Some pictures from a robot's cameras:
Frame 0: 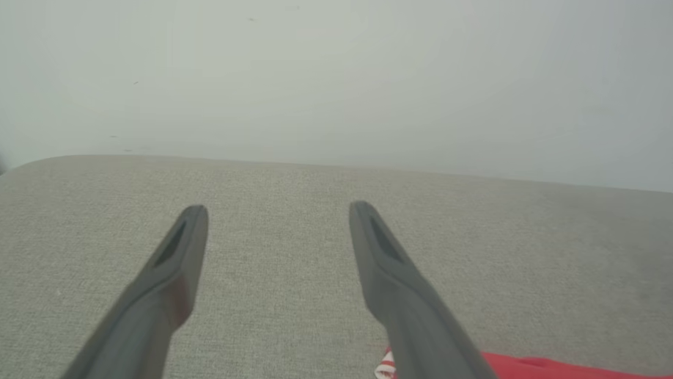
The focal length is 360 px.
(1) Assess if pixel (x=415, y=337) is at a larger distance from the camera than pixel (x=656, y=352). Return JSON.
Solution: {"answer": false}
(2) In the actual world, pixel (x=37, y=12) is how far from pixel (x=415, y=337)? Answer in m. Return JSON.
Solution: {"answer_m": 0.773}
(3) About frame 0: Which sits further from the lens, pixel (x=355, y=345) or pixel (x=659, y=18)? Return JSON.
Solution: {"answer": "pixel (x=659, y=18)"}
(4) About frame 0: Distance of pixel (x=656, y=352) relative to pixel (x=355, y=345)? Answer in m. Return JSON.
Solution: {"answer_m": 0.233}
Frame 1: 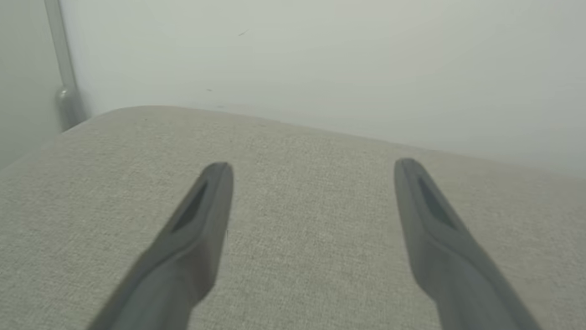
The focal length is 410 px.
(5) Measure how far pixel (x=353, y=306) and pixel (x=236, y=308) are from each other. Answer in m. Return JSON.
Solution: {"answer_m": 0.073}
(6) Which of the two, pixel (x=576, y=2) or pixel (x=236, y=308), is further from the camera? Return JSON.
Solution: {"answer": "pixel (x=576, y=2)"}
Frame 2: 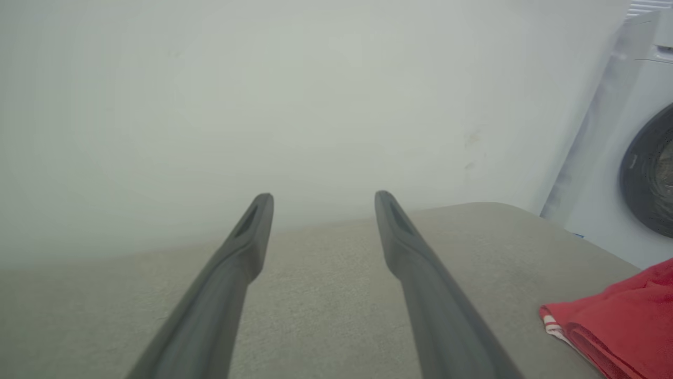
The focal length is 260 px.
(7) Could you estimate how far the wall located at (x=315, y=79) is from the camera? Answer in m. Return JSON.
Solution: {"answer_m": 0.513}
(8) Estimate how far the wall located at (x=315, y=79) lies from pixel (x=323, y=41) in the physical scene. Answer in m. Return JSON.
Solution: {"answer_m": 0.070}
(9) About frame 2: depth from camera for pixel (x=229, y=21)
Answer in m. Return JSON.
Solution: {"answer_m": 0.425}
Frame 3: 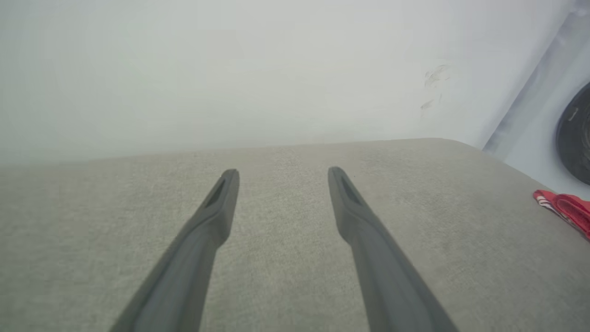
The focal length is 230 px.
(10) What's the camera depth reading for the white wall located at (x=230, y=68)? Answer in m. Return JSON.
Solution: {"answer_m": 0.455}
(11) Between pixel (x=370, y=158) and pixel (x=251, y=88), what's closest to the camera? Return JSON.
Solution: {"answer": "pixel (x=370, y=158)"}
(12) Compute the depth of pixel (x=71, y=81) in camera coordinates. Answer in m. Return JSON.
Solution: {"answer_m": 0.376}
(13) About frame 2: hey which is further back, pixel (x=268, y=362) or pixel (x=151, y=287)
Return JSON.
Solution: {"answer": "pixel (x=151, y=287)"}
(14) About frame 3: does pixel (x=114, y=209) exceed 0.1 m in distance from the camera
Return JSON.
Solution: {"answer": true}
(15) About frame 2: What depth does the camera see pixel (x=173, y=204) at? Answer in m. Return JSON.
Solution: {"answer_m": 0.504}
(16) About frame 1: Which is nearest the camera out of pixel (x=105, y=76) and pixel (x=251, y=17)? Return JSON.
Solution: {"answer": "pixel (x=251, y=17)"}
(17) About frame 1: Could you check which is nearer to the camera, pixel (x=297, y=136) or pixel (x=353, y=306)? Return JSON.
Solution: {"answer": "pixel (x=353, y=306)"}
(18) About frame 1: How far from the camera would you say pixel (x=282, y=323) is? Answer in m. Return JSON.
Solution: {"answer_m": 0.254}
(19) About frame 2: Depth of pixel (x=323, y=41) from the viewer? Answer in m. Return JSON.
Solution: {"answer_m": 0.492}
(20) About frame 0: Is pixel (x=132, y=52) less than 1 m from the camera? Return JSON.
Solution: {"answer": true}
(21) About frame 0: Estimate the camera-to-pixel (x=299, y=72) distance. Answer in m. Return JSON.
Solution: {"answer_m": 0.626}
